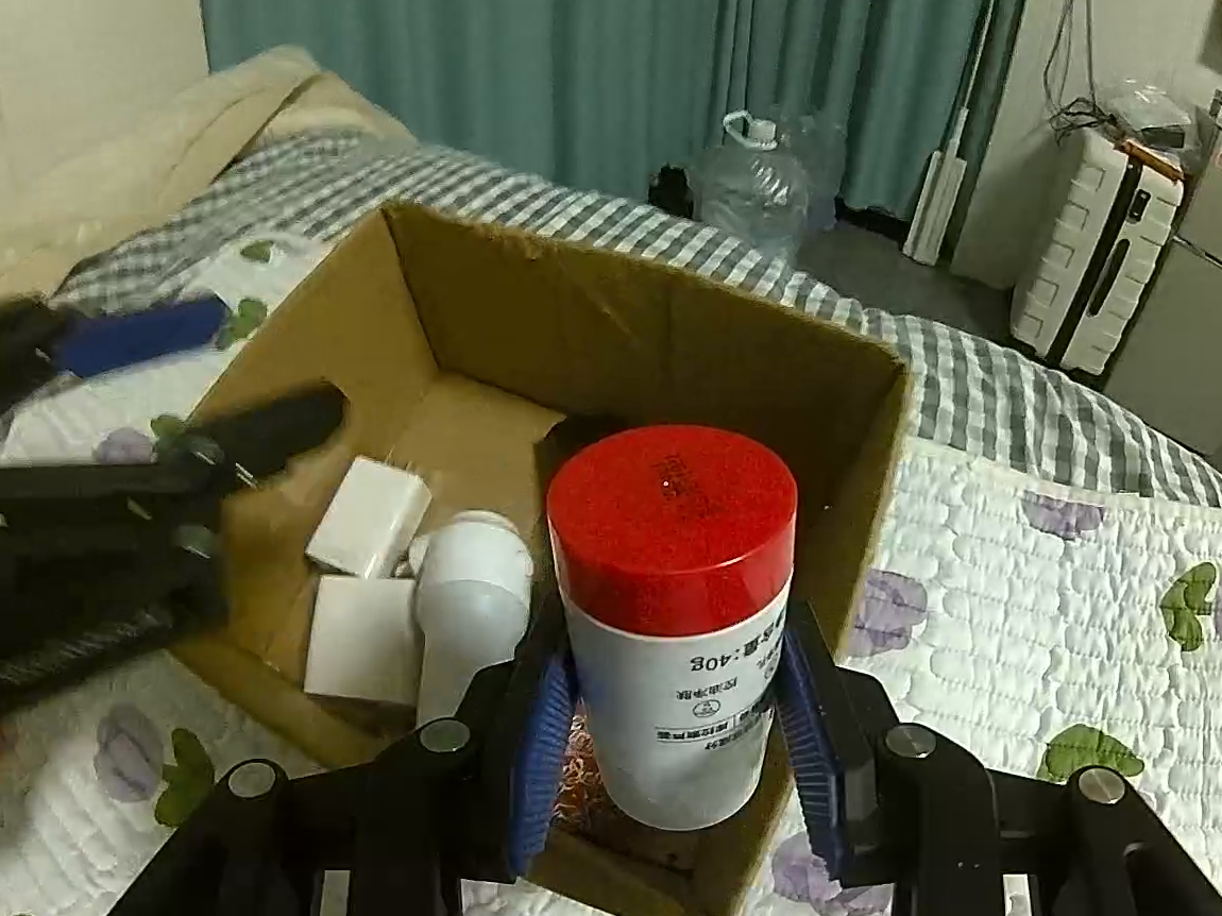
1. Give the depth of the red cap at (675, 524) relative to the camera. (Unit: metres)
0.089 metres
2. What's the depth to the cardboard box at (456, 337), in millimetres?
295 millimetres
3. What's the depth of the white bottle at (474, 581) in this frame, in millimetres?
226 millimetres
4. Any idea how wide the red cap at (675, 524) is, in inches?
1.3 inches
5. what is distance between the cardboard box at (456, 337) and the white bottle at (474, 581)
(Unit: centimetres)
12.5 centimetres
